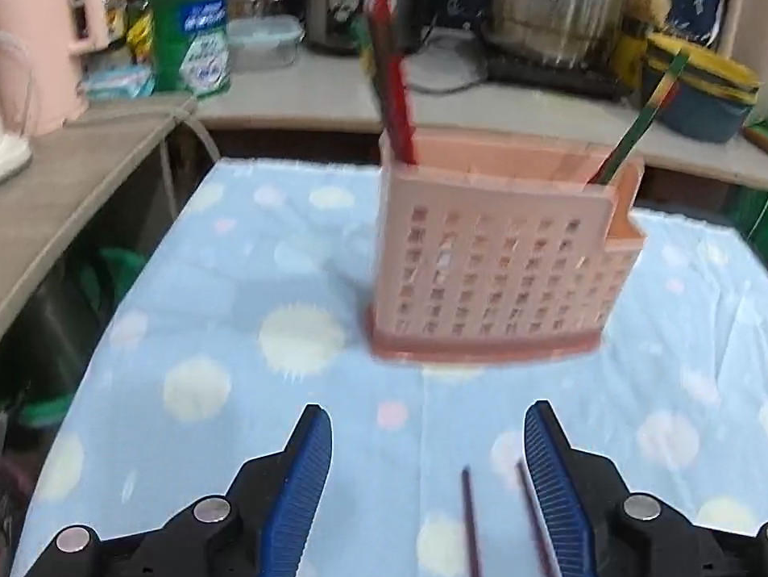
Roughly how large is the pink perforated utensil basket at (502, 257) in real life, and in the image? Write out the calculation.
Real size ≈ 16.0 cm
Edge pixels: (500, 362), (519, 137)
Size in pixels = √((519 − 500)² + (362 − 137)²) = 226 px
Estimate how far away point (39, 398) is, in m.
0.460
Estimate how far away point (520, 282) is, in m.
0.314
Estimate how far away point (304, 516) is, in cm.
9.3
